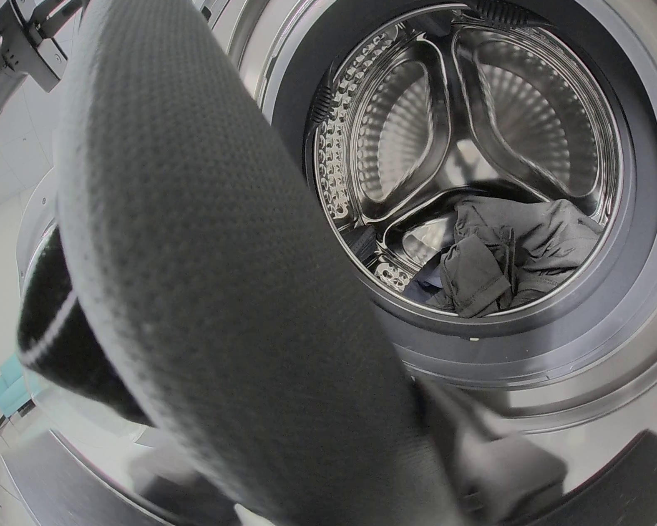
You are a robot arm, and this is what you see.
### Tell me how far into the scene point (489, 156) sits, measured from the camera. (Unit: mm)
263 millimeters

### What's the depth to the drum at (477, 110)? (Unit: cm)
24.8 centimeters

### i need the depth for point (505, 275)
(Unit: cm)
18.4 centimeters

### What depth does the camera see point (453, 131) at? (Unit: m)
0.284 meters

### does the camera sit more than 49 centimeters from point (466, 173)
no

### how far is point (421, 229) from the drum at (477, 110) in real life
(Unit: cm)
24.9 centimeters

